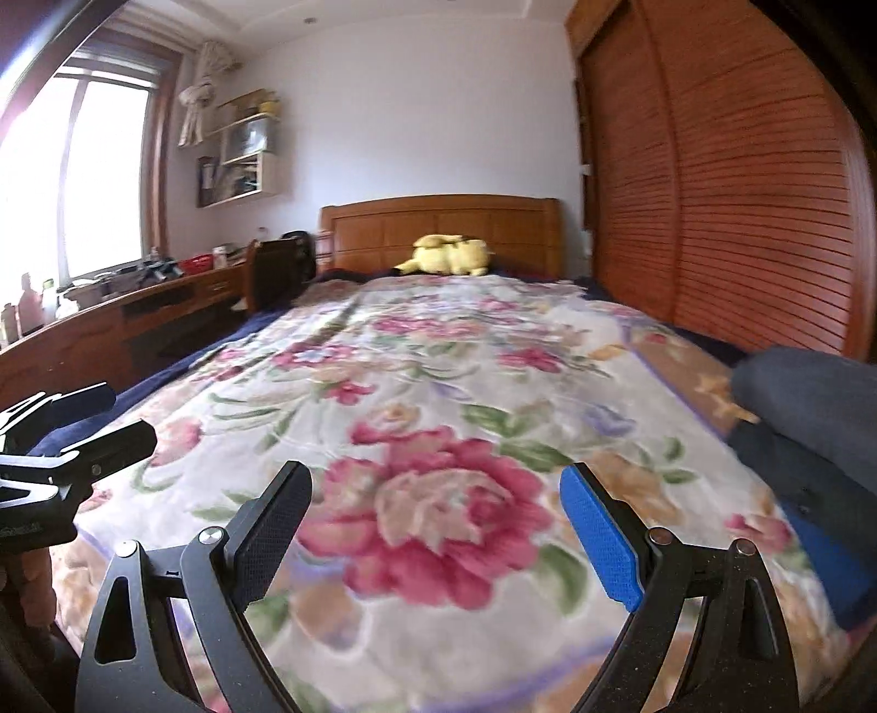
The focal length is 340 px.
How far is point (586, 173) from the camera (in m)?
1.46
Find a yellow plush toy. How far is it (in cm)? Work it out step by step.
Location: (437, 253)
Opposite edges: (413, 254), (489, 256)
Span in pixels = √((489 − 413)² + (256 − 254)²) = 76 px
Actual span ≈ 37.1 cm
Distance from the camera = focal length × actual span ÷ span in pixels = 340 × 37.1 ÷ 76 = 166.0 cm
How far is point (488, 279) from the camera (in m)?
1.52
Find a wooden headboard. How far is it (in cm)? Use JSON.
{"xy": [370, 236], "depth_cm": 181.1}
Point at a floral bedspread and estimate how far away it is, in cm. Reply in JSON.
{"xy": [437, 580], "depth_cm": 23.3}
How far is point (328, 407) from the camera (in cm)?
52.7
